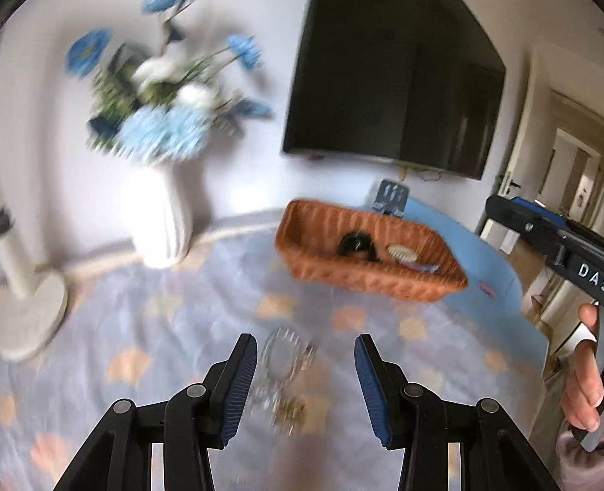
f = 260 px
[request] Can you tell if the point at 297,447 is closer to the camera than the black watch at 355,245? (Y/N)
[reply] Y
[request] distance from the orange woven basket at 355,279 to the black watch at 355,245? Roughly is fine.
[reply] About 72 mm
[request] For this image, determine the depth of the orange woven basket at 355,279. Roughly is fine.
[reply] About 356 mm
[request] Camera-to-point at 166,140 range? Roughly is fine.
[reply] About 243 mm
